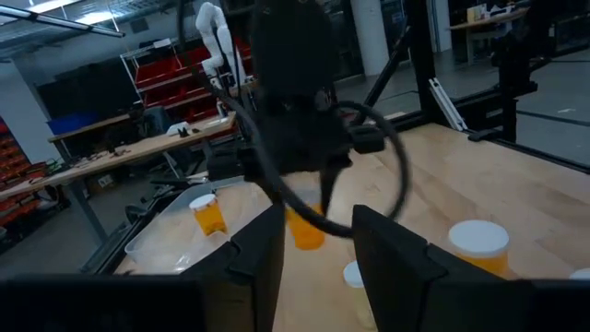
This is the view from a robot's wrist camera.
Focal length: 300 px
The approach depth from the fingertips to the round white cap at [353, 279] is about 11.7 cm.
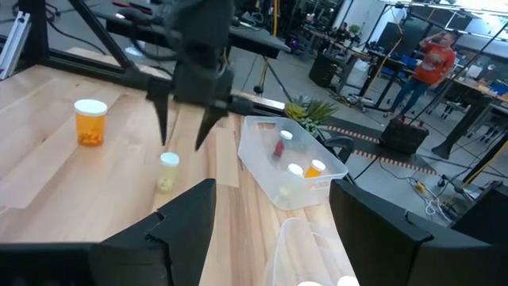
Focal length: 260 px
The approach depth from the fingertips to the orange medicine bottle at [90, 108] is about 29.1 cm.
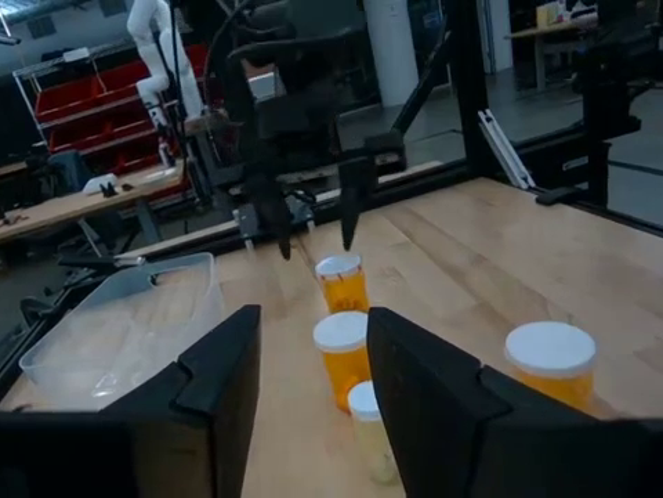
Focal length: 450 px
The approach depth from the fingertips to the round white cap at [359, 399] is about 12.8 cm.
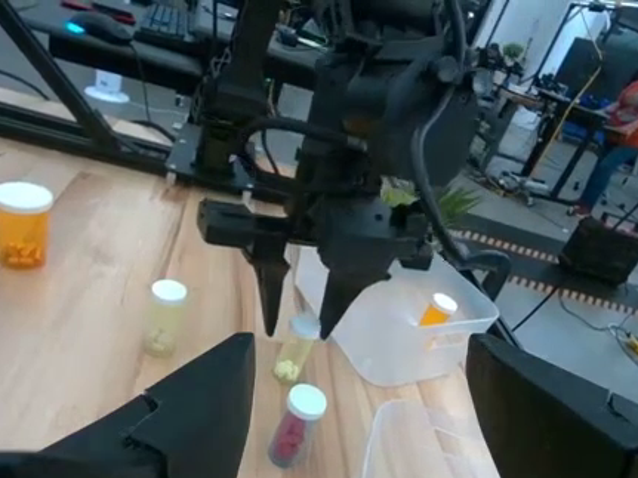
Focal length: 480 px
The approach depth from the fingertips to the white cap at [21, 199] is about 29.5 cm.
